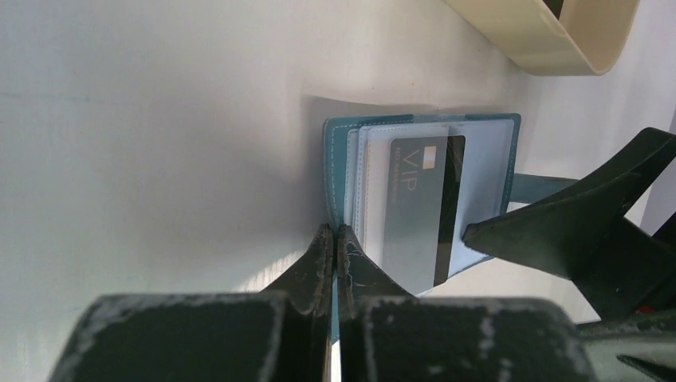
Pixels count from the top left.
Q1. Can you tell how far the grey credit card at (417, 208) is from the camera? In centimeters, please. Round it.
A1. 18 centimeters

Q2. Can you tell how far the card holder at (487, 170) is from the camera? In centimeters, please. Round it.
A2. 21 centimeters

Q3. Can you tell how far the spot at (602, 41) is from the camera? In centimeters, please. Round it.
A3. 21 centimeters

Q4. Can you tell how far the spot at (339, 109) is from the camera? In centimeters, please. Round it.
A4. 14 centimeters

